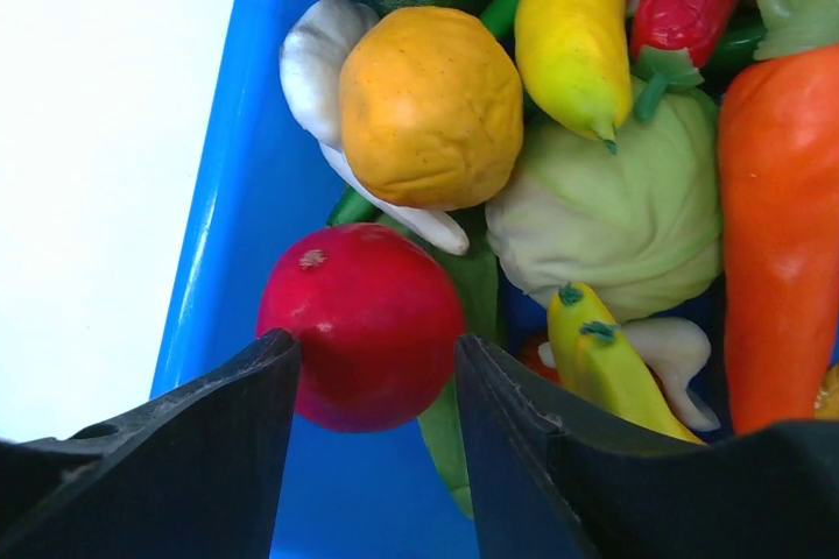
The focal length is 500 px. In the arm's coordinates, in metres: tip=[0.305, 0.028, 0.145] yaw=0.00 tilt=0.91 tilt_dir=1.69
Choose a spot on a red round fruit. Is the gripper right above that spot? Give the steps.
Red round fruit: at (361, 297)
Going straight down, the gripper lands at: (375, 339)
Error right in the picture ≈ -0.003 m
Error up in the picture ≈ 0.012 m
Picture right, in the arm's axes = (cos(yaw), sin(yaw)) = (cos(0.00), sin(0.00)) = (1.000, 0.000)
Picture up, in the arm's axes = (-sin(yaw), cos(yaw)) = (0.000, 1.000)
Move = error right * picture right + error up * picture up = -0.003 * (1.000, 0.000) + 0.012 * (0.000, 1.000) = (-0.003, 0.012) m
Goal = tip + move = (0.305, 0.028) + (-0.003, 0.012) = (0.302, 0.040) m
Distance to move = sqrt((-0.003)^2 + 0.012^2) = 0.012 m
Lined up (within 0.02 m)? 0.012 < 0.02, so yes
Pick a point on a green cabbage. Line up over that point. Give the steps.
Green cabbage: at (603, 218)
Going straight down, the gripper lands at: (375, 339)
Error right in the picture ≈ 0.070 m
Error up in the picture ≈ 0.039 m
Picture right, in the arm's axes = (cos(yaw), sin(yaw)) = (cos(0.00), sin(0.00)) = (1.000, 0.000)
Picture up, in the arm's axes = (-sin(yaw), cos(yaw)) = (0.000, 1.000)
Move = error right * picture right + error up * picture up = 0.070 * (1.000, 0.000) + 0.039 * (0.000, 1.000) = (0.070, 0.039) m
Goal = tip + move = (0.305, 0.028) + (0.070, 0.039) = (0.375, 0.067) m
Distance to move = sqrt(0.070^2 + 0.039^2) = 0.080 m
Lined up to begin with (within 0.02 m)? 0.080 >= 0.02, so no
